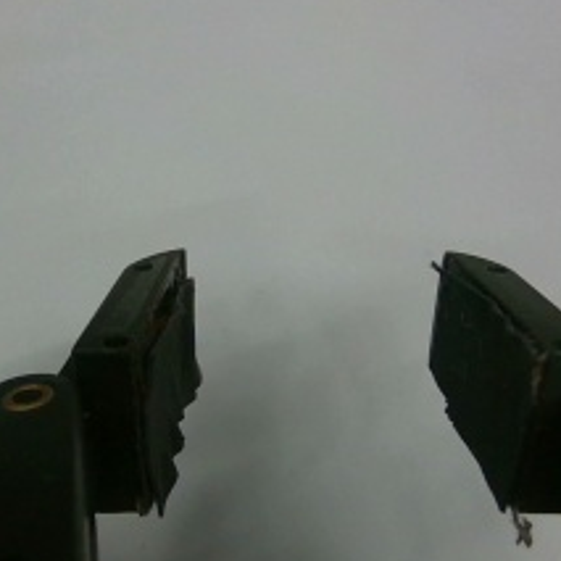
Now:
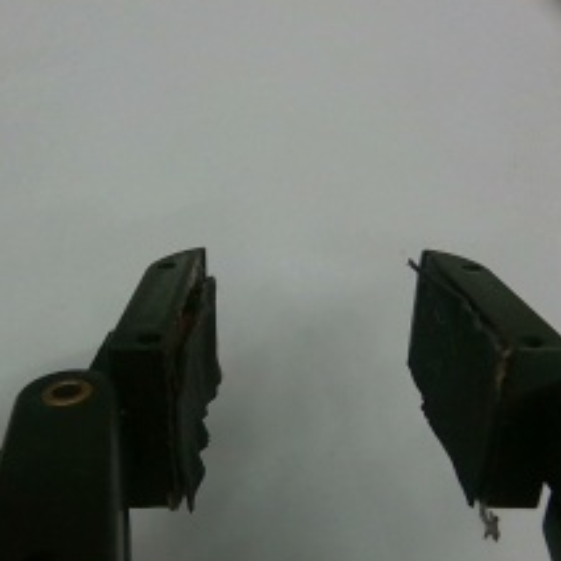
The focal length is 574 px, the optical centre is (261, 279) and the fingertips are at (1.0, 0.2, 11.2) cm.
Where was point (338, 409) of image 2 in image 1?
[361, 405]
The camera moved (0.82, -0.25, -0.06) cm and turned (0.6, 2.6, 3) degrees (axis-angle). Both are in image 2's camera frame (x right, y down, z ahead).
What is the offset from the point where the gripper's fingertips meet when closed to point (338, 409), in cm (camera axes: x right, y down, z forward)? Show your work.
Match in image 1: (361, 405)
Lens distortion: small
With the camera's turn undone = (361, 405) rotated by (-0.6, -2.6, -3) degrees = (341, 406)
Parallax in x = 341 - 338 = 3 px, too small to triangulate
Depth by eye ≈ 15.1 cm
Right of the camera = (x - centre x) * depth / focal length = (338 - 261) * 15.1 / 574 = 2.0 cm
Down from the camera = (y - centre y) * depth / focal length = (409 - 279) * 15.1 / 574 = 3.4 cm
Offset = (right, down, depth) - fingertips = (2.0, 3.4, 15.1) - (1.0, 0.2, 11.2) = (1.0, 3.2, 3.9) cm
Would closing now pinch that exact spot? no
